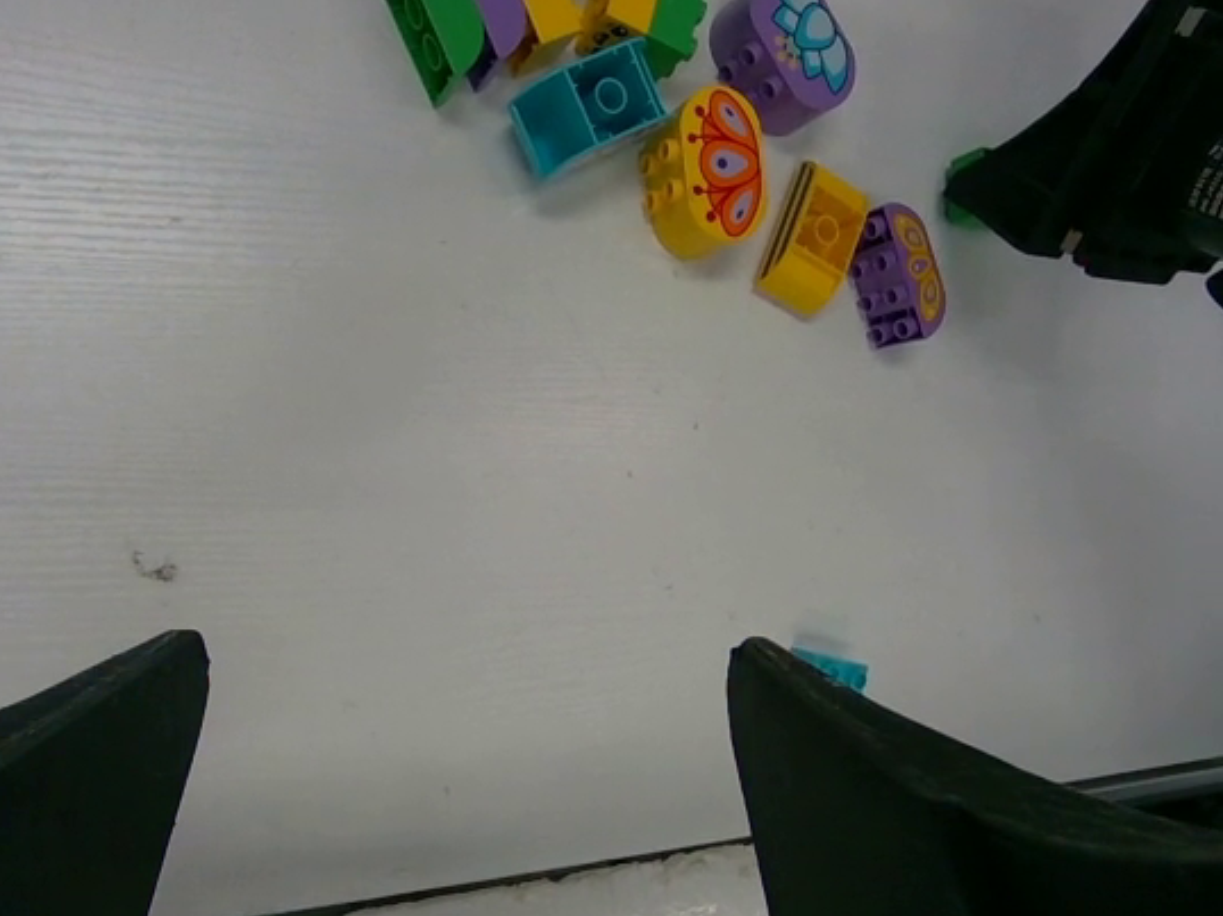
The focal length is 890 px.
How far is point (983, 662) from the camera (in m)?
0.460
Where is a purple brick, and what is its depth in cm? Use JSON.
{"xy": [899, 285], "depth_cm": 39.7}
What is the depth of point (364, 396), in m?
0.349
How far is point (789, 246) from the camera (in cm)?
38.5
